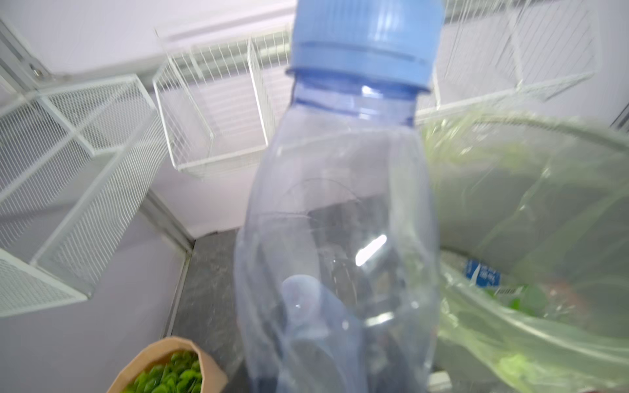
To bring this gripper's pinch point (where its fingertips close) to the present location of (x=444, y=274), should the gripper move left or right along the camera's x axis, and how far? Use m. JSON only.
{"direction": "right", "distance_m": 0.096}

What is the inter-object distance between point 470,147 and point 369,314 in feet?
1.069

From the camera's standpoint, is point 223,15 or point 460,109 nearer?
point 460,109

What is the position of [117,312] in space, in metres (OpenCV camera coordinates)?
(-0.357, 0.197, 0.391)

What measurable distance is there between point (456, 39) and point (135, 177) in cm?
54.5

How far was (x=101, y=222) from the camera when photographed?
0.753ft

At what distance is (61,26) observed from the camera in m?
0.300

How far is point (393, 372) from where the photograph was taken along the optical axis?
6.1 centimetres

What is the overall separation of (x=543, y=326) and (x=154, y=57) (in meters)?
0.508

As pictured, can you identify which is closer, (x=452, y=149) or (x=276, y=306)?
(x=276, y=306)

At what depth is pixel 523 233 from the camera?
342 millimetres

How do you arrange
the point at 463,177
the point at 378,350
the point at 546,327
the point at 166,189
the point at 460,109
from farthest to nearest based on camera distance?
the point at 166,189, the point at 463,177, the point at 460,109, the point at 546,327, the point at 378,350

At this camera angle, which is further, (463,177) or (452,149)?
(463,177)

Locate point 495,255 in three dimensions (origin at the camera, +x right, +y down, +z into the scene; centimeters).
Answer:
(31.9, 10.5, 39.9)

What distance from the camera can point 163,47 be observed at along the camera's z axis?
32.0cm

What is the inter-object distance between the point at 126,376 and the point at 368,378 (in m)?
0.405

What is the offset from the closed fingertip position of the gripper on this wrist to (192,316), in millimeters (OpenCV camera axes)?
(-266, 193, 372)

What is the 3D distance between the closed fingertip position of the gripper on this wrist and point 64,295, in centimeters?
24.9

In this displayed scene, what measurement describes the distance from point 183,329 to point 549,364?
549mm

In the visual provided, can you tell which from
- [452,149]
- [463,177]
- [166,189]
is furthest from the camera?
[166,189]

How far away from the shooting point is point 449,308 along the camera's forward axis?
192 mm

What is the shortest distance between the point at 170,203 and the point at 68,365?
300mm

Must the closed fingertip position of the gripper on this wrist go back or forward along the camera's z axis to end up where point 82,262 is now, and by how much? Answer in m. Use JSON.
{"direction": "forward", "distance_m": 0.110}

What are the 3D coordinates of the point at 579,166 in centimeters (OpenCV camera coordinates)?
(30.8, -3.0, 26.1)

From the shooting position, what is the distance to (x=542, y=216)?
312 mm

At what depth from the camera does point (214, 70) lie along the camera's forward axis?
345 mm

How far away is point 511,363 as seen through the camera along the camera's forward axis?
0.175 m
